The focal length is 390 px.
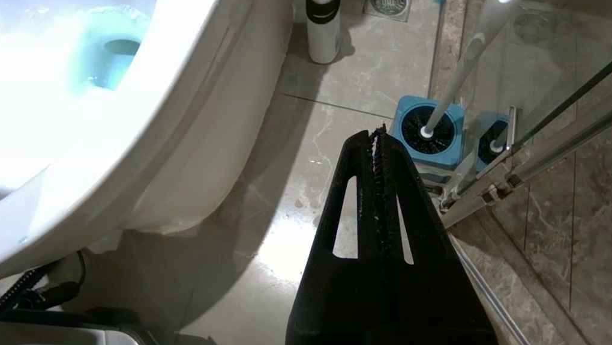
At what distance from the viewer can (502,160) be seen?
1.238 feet

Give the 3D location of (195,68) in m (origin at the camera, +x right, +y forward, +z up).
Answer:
(-0.098, 0.353, 0.093)

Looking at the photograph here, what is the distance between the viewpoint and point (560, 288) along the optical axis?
60.7cm

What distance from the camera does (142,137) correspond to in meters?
0.314

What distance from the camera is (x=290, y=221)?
687 millimetres

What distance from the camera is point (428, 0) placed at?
0.825 metres

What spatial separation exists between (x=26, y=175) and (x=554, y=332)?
731 mm

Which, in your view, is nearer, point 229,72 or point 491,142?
point 491,142

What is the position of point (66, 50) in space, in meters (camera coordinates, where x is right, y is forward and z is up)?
(-0.311, 0.523, 0.159)

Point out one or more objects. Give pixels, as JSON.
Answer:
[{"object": "glass shower door", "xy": [596, 97]}]

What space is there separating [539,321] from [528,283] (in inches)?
2.70

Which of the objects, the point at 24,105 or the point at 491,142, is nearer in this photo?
the point at 491,142

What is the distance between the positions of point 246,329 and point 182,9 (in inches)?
19.17

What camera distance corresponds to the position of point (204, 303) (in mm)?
649

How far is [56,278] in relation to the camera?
0.642m

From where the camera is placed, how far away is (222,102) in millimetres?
522

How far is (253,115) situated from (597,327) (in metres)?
0.667

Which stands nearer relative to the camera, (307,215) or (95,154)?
(95,154)
